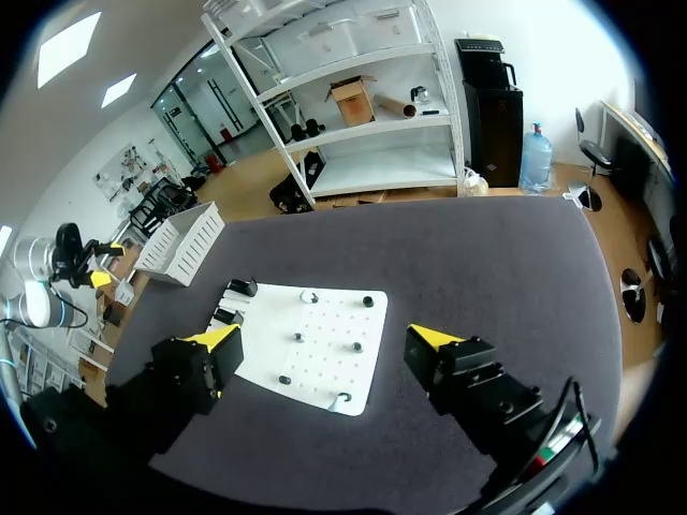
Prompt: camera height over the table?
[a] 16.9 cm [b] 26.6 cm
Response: b

